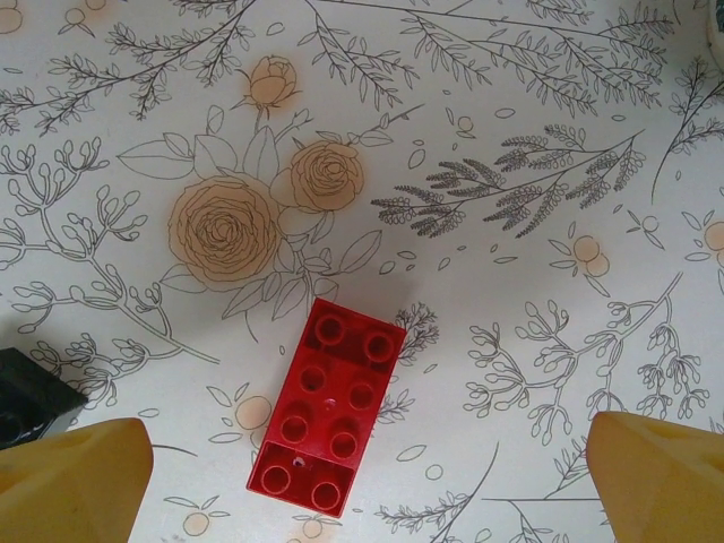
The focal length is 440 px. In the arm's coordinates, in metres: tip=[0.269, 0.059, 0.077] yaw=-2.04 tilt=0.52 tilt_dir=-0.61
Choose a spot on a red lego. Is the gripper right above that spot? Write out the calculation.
Red lego: pixel (328, 407)
Spot straight below the gripper: (358, 397)
Gap right in the image ≈ -0.008 m
Gap up in the image ≈ -0.003 m
Image right, in the arm's axes = (cos(yaw), sin(yaw)) = (cos(-2.04), sin(-2.04)) = (-0.452, -0.892)
Image up, in the arm's axes = (-sin(yaw), cos(yaw)) = (0.892, -0.452)
Move = gap right × image right + gap up × image up = -0.008 × (-0.452, -0.892) + (-0.003) × (0.892, -0.452) = (0.001, 0.008) m
New position = tip + move = (0.269, 0.059) + (0.001, 0.008) = (0.270, 0.067) m
Length of the move = √(0.001² + 0.008²) = 0.008 m
Lined up (within 0.02 m)? 0.008 < 0.02, so yes
